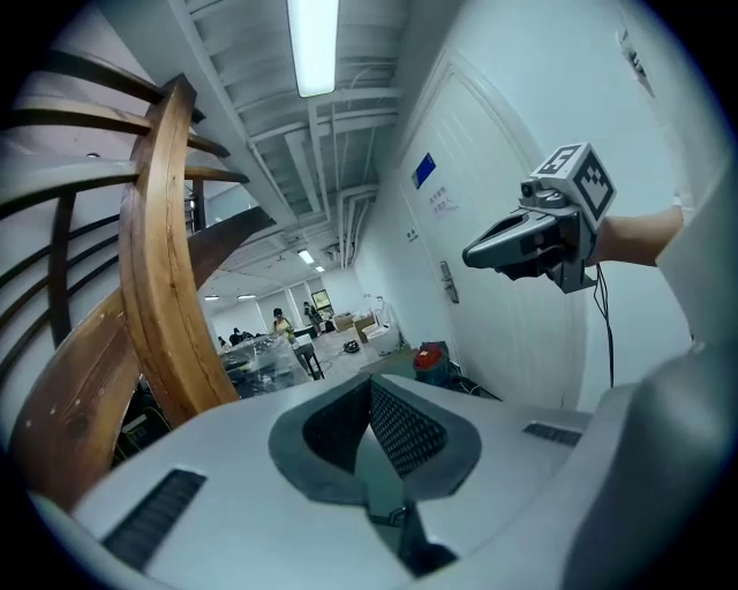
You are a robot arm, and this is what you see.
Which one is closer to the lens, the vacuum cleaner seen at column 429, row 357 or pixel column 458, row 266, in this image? pixel column 458, row 266
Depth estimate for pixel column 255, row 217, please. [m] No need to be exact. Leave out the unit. 1.38
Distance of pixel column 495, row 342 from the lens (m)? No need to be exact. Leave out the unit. 1.00
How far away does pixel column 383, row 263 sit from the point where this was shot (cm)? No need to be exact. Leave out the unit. 295
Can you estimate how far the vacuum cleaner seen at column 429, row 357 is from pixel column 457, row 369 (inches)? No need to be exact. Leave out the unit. 18
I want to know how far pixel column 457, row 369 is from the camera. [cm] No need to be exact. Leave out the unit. 162
